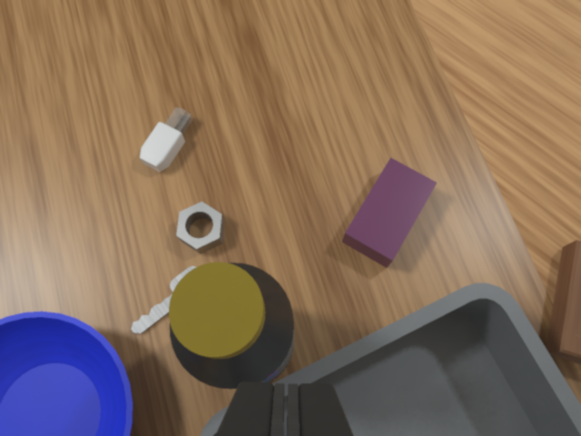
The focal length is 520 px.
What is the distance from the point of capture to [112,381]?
28.3 cm

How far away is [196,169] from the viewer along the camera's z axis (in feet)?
1.10

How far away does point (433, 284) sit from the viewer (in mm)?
313

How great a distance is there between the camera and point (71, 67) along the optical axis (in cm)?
36.0

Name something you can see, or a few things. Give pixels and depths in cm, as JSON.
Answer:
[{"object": "block", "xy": [388, 213], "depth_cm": 30.5}, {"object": "nut", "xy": [197, 214], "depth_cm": 31.8}, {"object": "plug", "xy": [165, 141], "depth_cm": 32.8}, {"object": "bottle", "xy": [231, 324], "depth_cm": 16.3}, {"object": "bowl", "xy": [60, 379], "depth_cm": 29.4}]

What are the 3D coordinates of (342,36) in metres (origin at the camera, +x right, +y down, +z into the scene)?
(0.037, -0.128, 0.366)

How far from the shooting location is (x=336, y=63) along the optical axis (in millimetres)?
360

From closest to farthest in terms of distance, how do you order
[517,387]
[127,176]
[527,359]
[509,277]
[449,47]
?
[527,359], [517,387], [509,277], [127,176], [449,47]

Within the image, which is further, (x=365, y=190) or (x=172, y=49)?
(x=172, y=49)

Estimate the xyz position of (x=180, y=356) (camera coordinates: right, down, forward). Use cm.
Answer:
(-4.2, 5.3, 19.9)

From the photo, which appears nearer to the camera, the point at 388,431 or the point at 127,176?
the point at 388,431

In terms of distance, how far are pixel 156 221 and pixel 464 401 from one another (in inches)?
8.25

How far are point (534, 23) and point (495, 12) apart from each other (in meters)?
0.03

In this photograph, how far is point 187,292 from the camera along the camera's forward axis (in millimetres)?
166

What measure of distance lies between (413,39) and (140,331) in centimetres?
26.6

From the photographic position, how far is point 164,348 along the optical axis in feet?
0.99

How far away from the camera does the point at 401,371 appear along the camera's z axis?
295 mm

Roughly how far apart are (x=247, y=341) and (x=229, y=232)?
16.6cm
